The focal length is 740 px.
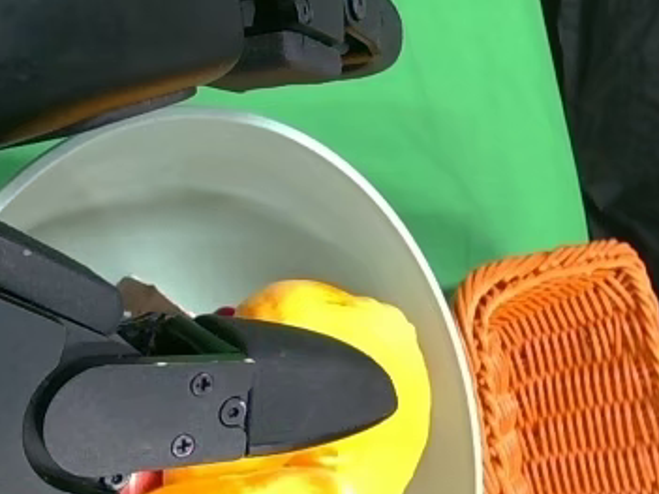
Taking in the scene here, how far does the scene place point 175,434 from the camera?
11.1 centimetres

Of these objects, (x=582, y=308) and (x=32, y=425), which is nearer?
(x=32, y=425)

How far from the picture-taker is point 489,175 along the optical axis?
1.605 ft

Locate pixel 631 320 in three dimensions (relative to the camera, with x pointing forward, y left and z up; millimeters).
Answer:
(429, -169, -41)

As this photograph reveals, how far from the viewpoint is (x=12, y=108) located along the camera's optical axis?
0.249ft

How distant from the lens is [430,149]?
0.448m

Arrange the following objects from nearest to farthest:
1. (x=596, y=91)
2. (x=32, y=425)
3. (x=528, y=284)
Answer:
(x=32, y=425) < (x=528, y=284) < (x=596, y=91)

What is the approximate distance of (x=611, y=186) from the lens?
0.926 m

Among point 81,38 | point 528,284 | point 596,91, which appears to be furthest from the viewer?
point 596,91

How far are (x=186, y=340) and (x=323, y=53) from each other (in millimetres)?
66

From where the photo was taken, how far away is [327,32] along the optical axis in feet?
0.477

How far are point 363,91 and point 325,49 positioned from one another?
265 mm

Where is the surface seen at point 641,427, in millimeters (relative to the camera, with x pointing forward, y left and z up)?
(427, -175, -102)

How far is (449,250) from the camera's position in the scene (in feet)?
1.450

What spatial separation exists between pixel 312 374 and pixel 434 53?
37.7 cm

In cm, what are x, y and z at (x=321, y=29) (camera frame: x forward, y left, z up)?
(14.4, 0.2, 4.2)

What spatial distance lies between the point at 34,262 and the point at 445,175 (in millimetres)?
375

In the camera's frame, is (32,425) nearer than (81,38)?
No

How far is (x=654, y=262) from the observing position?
0.908 m

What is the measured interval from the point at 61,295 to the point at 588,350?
390 mm

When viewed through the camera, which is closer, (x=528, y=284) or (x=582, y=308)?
(x=528, y=284)

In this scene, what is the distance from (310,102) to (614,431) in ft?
0.835

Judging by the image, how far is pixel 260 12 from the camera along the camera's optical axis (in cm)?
13.9
